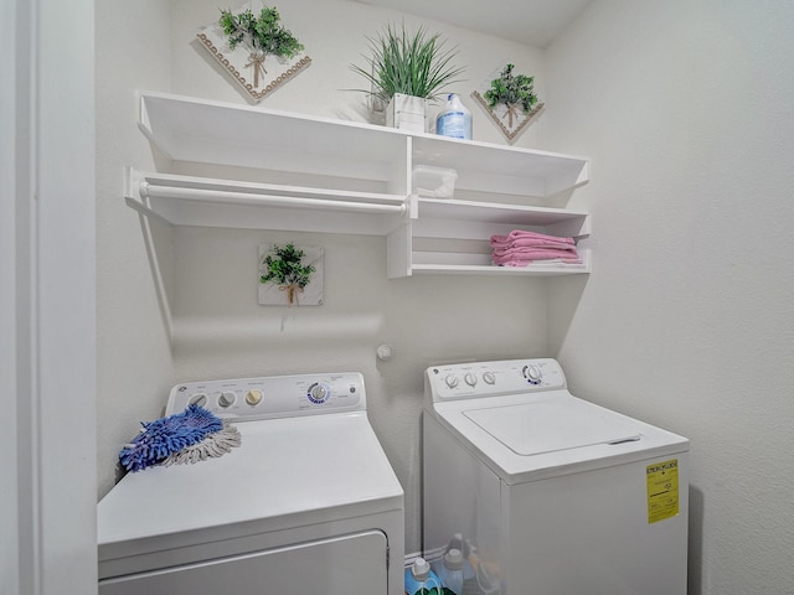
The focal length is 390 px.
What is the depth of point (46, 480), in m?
0.554
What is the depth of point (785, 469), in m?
1.012
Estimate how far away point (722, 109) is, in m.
1.129
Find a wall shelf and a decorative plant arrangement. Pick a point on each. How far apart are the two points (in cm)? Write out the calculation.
Wall shelf: at (349, 182), depth: about 152.1 cm
Decorative plant arrangement: at (408, 73), depth: about 140.7 cm
Difference in the image plane: about 42.3 cm
Depth difference = 152.1 - 140.7 = 11.4 cm
Straight-line distance = sqrt(difference in the image plane^2 + depth difference^2) = sqrt(42.3^2 + 11.4^2) = 43.8 cm
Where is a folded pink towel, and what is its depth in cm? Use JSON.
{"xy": [536, 255], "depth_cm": 150.3}
